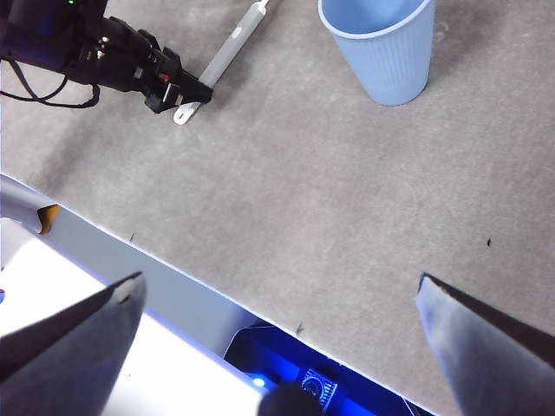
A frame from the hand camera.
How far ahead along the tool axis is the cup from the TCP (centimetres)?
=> 17.0 centimeters along the approach axis.
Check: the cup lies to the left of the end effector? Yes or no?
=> no
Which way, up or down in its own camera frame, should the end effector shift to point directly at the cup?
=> The answer is up.
